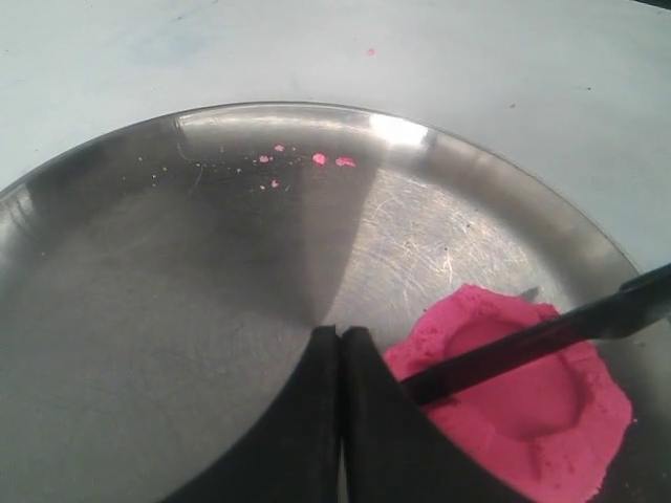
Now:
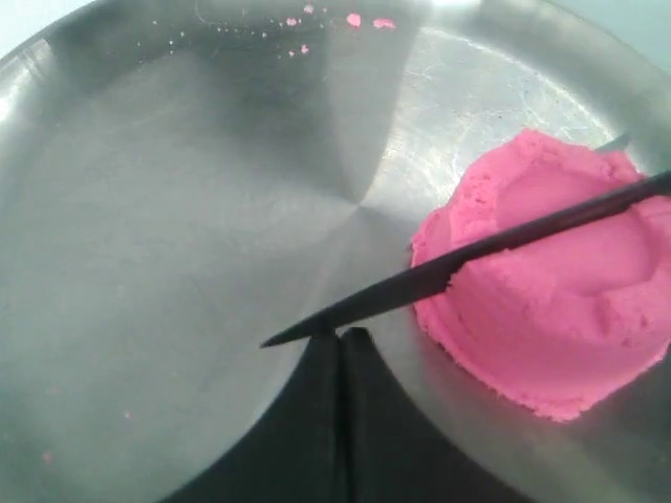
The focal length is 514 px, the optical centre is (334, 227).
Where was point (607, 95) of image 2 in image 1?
[537, 233]
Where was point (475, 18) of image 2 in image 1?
[423, 161]
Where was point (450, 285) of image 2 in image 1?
hidden
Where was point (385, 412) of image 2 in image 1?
on the gripper
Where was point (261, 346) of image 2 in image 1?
hidden
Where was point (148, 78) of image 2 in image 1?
[130, 209]
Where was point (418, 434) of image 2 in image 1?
on the gripper
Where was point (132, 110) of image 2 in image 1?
[113, 240]
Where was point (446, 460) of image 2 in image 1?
on the gripper
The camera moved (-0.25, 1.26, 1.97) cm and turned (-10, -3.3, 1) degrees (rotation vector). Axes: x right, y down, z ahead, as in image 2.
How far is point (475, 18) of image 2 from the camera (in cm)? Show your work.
Match in image 1: (423, 161)
Lens distortion: small
Without the rotation = (423, 161) rotated by (10, 3.3, -1) degrees = (456, 63)
Parallax in y = 63 - 18 = 45 px
Pixels from centre = 63 - 227 = -164 px
Depth = (focal length · move down - pixels from centre · move ahead) / parallax = (514 · 1.26 - (-164) · 1.97) / 45 = (647.64 - (-323.08)) / 45 = 970.72 / 45 = 21.6 cm
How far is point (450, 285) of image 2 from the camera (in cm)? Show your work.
Match in image 1: hidden, so can't triangulate
Depth by eye ≈ 13.2 cm
